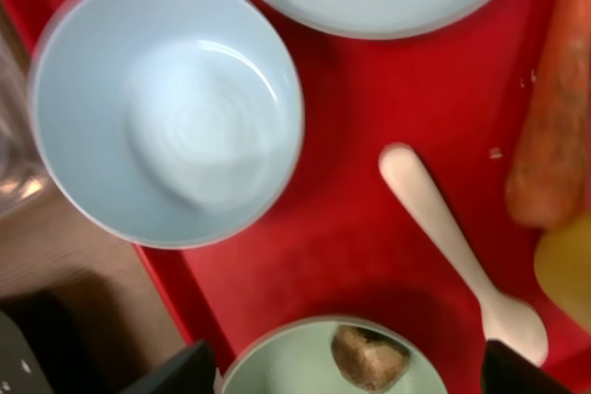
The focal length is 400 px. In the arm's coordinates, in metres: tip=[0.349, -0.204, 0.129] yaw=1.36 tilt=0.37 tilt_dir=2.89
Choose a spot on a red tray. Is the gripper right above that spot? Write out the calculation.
Red tray: at (336, 255)
Where the gripper would land: (346, 259)
Gap right in the image ≈ -0.006 m
Gap up in the image ≈ 0.002 m
Image right, in the arm's axes = (cos(yaw), sin(yaw)) = (cos(1.36), sin(1.36)) = (0.209, 0.978)
Image up, in the arm's axes = (-sin(yaw), cos(yaw)) = (-0.978, 0.209)
Move = gap right × image right + gap up × image up = -0.006 × (0.209, 0.978) + 0.002 × (-0.978, 0.209) = (-0.003, -0.005) m
Goal = tip + move = (0.349, -0.204) + (-0.003, -0.005) = (0.346, -0.209) m
Distance to move = √((-0.003)² + (-0.005)²) = 0.006 m
Lined up (within 0.02 m)? 0.006 < 0.02, so yes
